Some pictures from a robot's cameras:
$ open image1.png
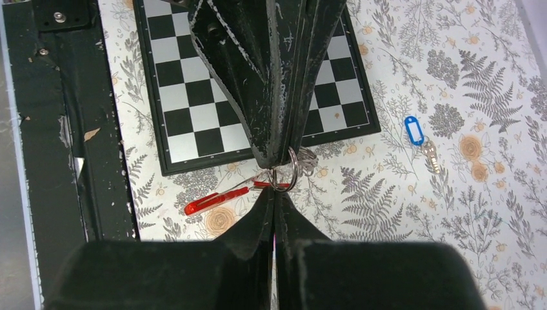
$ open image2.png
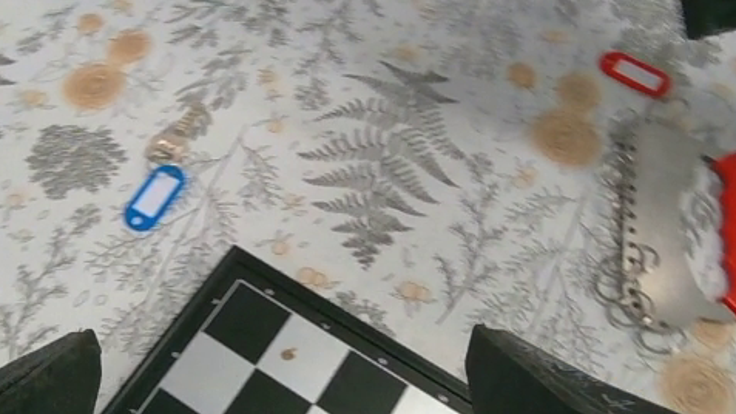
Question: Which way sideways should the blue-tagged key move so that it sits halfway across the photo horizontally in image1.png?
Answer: Left

